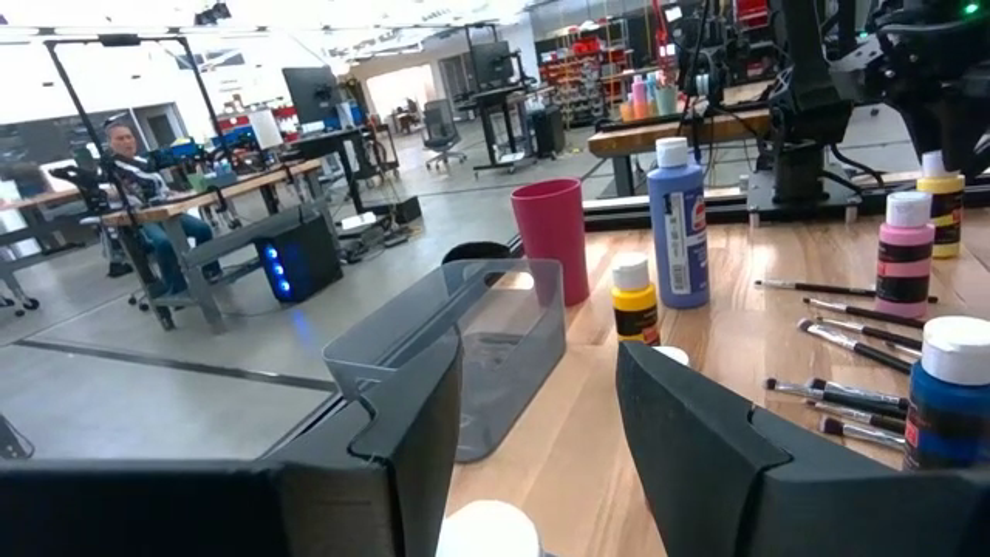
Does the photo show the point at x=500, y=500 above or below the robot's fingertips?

Below

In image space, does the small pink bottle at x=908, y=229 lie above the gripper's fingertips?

Yep

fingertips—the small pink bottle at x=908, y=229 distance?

410 millimeters

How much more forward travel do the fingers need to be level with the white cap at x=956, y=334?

93 millimeters

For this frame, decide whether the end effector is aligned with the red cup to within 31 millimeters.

Nope

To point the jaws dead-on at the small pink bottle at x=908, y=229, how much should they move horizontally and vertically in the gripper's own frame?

Right 302 millimeters and down 35 millimeters

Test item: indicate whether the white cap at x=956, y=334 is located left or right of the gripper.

Right

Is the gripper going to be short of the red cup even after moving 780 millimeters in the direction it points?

Nope

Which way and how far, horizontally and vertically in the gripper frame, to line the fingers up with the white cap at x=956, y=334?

Right 182 millimeters and down 36 millimeters

